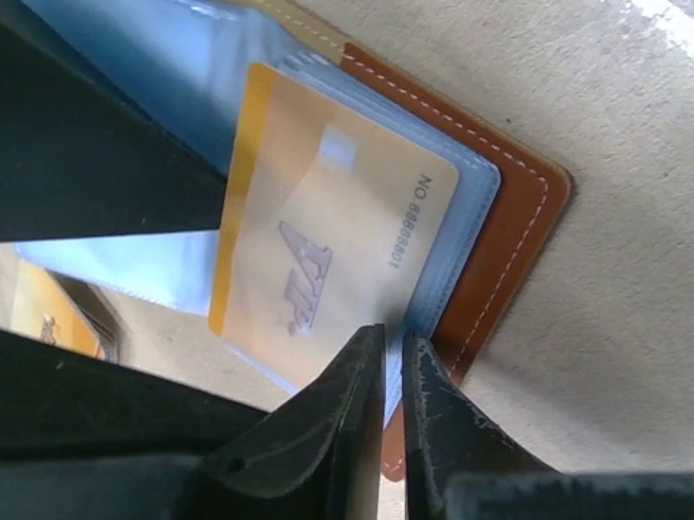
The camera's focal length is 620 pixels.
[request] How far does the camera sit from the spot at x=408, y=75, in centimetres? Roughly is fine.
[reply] 14 cm
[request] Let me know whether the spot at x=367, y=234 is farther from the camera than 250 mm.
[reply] no
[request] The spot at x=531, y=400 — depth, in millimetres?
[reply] 141 mm
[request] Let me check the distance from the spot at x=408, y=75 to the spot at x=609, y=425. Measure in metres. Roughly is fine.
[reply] 0.09 m
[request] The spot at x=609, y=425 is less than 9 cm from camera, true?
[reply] no
